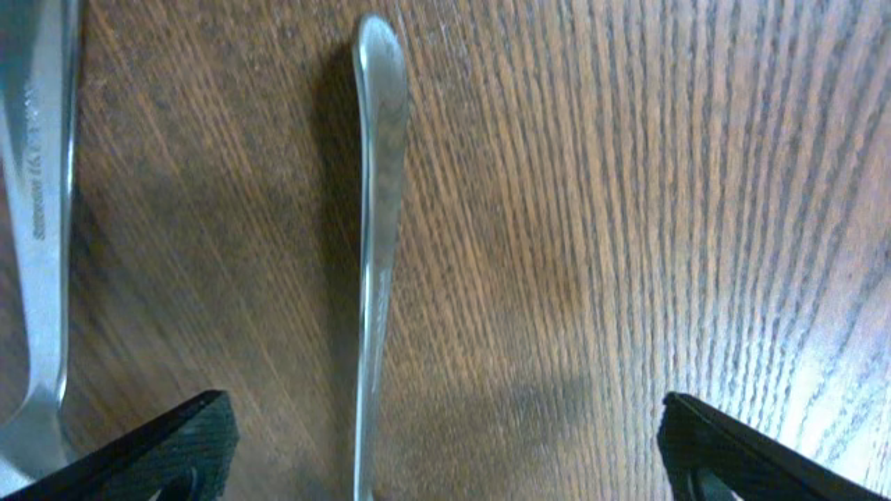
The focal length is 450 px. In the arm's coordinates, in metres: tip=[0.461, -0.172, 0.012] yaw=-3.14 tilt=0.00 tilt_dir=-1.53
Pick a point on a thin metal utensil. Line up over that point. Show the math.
Thin metal utensil: pixel (379, 63)
Where the gripper would land: (441, 358)
Gap right in the image ~ -0.012 m
Gap up in the image ~ 0.068 m
Image right, in the arm's axes = (cos(yaw), sin(yaw)) = (cos(-3.14), sin(-3.14)) = (-1.000, -0.002)
Image up, in the arm's axes = (-sin(yaw), cos(yaw)) = (0.002, -1.000)
Move = gap right * image right + gap up * image up = -0.012 * (-1.000, -0.002) + 0.068 * (0.002, -1.000) = (0.012, -0.068) m
Target = tip + move = (0.461, -0.172) + (0.012, -0.068) = (0.473, -0.240) m
Distance to move = sqrt(0.012**2 + (-0.068)**2) = 0.069 m
Lined up to begin with (within 0.02 m)? 0.069 >= 0.02, so no
